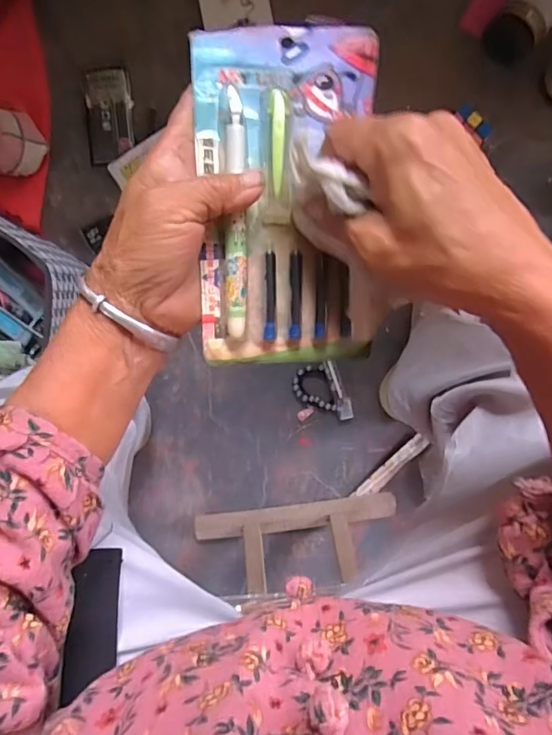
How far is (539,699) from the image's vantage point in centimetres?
20.3

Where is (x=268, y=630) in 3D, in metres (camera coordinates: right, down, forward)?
(-0.004, 0.130, 0.246)

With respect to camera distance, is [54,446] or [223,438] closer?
[54,446]

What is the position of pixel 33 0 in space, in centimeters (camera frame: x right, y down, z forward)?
(-31.9, -48.4, 65.7)

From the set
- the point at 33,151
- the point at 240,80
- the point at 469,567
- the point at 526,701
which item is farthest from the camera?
the point at 33,151

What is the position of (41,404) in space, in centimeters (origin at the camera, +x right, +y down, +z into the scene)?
(-11.1, 1.8, 23.6)

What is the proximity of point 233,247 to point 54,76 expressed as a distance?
0.638 m

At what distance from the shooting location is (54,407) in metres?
0.237

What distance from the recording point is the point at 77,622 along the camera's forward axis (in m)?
0.292

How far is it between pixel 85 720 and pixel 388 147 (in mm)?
269

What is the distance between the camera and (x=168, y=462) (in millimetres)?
725

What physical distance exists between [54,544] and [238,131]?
220 mm

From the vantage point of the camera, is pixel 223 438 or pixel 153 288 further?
pixel 223 438

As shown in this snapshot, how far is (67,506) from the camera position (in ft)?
0.776

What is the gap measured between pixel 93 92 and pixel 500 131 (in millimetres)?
558

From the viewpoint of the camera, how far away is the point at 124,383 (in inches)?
9.91

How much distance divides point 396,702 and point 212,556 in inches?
22.20

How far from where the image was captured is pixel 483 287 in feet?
0.656

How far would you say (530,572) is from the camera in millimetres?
271

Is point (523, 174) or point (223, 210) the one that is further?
point (523, 174)

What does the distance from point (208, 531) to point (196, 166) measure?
0.569 m

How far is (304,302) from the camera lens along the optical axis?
0.278 meters

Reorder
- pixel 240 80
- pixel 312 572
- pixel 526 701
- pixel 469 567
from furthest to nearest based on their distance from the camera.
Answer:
pixel 312 572, pixel 469 567, pixel 240 80, pixel 526 701
